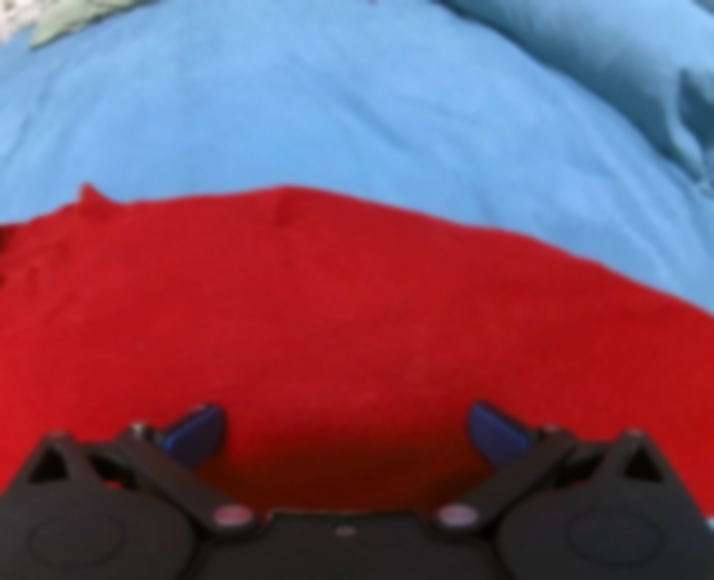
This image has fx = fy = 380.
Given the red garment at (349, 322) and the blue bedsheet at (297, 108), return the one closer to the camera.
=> the red garment
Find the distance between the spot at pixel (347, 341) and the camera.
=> 14.8 cm
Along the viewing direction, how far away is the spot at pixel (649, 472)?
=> 6.5 cm
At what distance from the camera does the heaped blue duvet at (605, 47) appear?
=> 22.8 cm
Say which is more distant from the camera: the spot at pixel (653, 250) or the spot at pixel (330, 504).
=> the spot at pixel (653, 250)
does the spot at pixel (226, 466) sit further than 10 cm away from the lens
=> yes
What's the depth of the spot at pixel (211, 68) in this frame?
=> 30.3 cm
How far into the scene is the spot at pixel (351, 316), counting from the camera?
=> 15.4 cm
